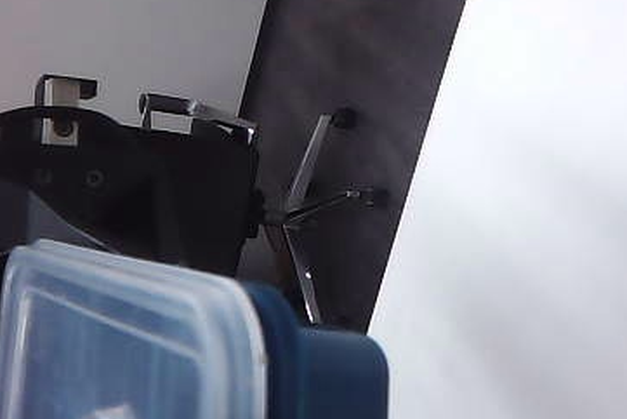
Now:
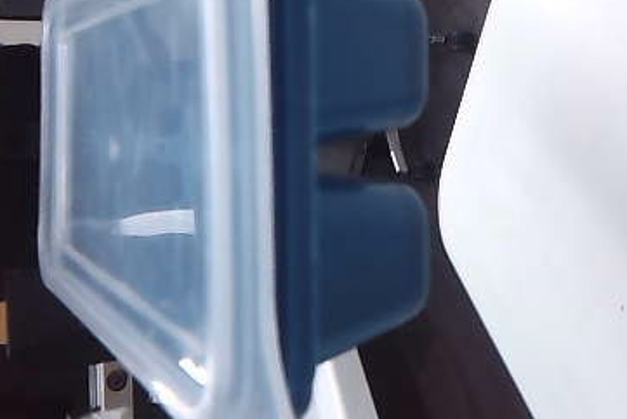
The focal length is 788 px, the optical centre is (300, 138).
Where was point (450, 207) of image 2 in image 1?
hidden
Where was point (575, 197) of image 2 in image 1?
[496, 389]
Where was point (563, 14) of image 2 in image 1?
[478, 208]
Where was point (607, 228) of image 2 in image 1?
out of view
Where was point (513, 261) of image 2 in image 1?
out of view
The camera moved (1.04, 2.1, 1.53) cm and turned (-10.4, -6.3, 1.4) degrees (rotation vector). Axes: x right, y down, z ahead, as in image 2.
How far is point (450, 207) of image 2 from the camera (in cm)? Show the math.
Same point in image 1: hidden, so can't triangulate
Depth by eye ≈ 51.5 cm
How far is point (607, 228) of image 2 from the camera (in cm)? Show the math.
Same point in image 1: out of view, so can't triangulate
Depth by eye ≈ 35.2 cm
